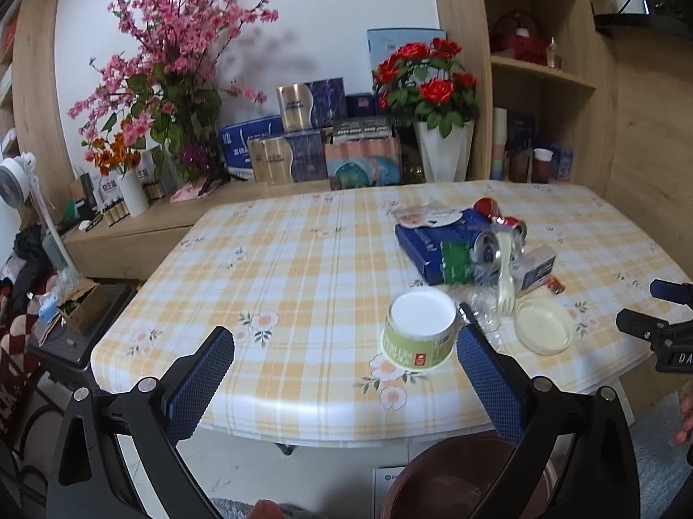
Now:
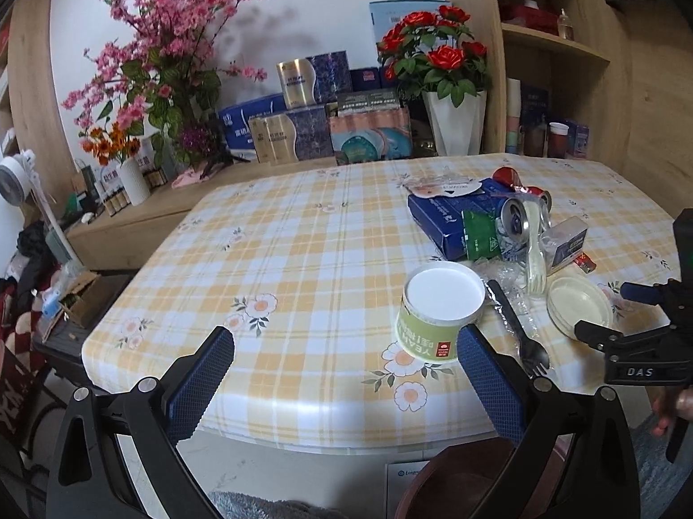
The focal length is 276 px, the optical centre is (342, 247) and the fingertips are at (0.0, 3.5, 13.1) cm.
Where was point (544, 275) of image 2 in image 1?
[513, 298]
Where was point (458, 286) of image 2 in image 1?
[433, 307]
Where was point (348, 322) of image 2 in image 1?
[341, 336]
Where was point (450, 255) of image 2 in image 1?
[430, 279]
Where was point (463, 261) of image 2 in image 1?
[440, 285]
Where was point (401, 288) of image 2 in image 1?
[386, 307]
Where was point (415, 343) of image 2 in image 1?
[397, 354]
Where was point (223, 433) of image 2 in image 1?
[231, 431]
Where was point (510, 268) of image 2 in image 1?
[480, 292]
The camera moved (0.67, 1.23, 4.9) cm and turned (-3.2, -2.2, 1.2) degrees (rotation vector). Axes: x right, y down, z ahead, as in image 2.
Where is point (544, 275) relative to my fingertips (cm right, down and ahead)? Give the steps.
In image 1: (513, 298)
Lens distortion: too large to triangulate
Depth by eye ≈ 24.0 cm
Right of the camera ≈ 22.1 cm
Down from the camera ≈ 3.0 cm
Offset = (right, down, depth) − fingertips = (22.1, 3.0, 24.0) − (0.0, 3.5, 13.1) = (22.1, -0.5, 10.9) cm
Between the fingers? no
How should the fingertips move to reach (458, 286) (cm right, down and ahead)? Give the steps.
In image 1: (433, 307)
Lens distortion: too large to triangulate
Depth by eye ≈ 21.8 cm
Right of the camera ≈ 9.9 cm
Down from the camera ≈ 3.3 cm
Offset = (right, down, depth) − fingertips = (9.9, 3.3, 21.8) − (0.0, 3.5, 13.1) = (9.9, -0.2, 8.7) cm
Between the fingers? no
